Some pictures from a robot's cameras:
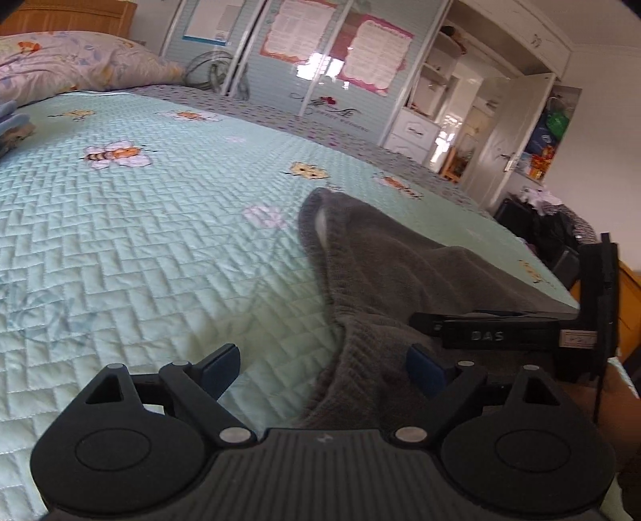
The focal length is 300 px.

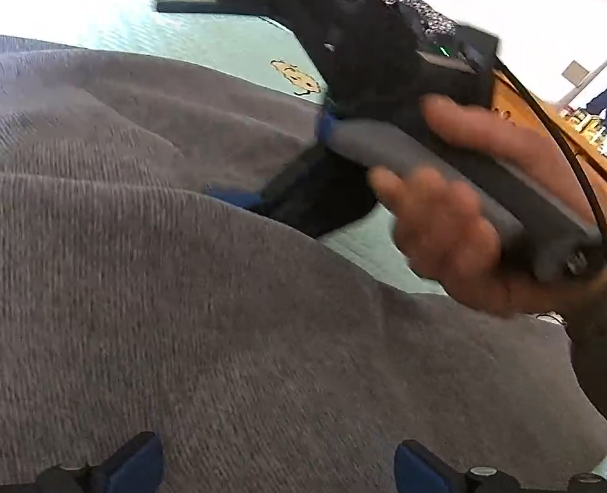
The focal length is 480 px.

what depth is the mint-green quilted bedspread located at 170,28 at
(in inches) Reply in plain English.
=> Around 19.7 inches.
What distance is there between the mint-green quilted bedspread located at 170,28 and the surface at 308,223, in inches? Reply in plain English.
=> About 15.4 inches, straight-line.
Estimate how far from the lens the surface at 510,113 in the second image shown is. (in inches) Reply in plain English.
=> 45.8 inches.
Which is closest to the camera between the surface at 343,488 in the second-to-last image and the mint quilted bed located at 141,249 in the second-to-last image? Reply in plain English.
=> The surface at 343,488 in the second-to-last image is nearer.
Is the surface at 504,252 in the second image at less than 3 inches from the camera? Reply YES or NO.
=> NO.
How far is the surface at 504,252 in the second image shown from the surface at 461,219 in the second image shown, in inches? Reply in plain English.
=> I'd say 0.8 inches.
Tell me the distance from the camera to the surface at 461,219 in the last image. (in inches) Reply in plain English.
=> 6.5 inches or so.
